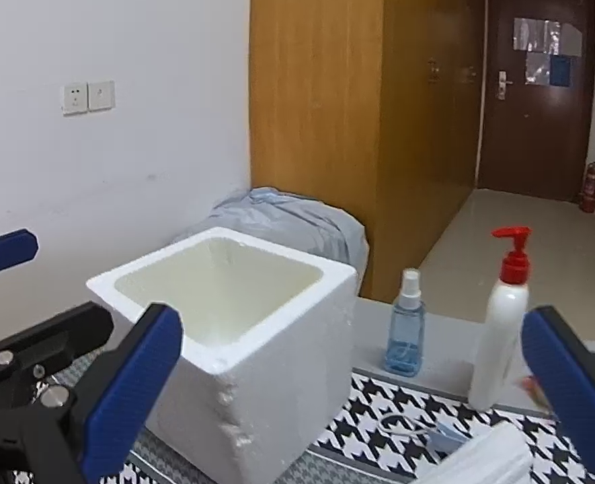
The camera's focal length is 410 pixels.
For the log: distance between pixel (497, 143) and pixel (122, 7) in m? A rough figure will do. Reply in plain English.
They're about 3.3 m apart.
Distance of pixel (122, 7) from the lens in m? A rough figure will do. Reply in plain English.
The depth is 1.0 m.
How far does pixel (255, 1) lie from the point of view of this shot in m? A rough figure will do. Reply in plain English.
Its depth is about 1.5 m.
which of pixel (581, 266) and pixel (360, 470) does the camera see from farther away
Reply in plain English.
Pixel (581, 266) is farther.
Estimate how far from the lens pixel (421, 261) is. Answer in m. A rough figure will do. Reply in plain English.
Depth: 2.3 m.
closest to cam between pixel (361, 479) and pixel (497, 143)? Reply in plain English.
It looks like pixel (361, 479) is nearer.
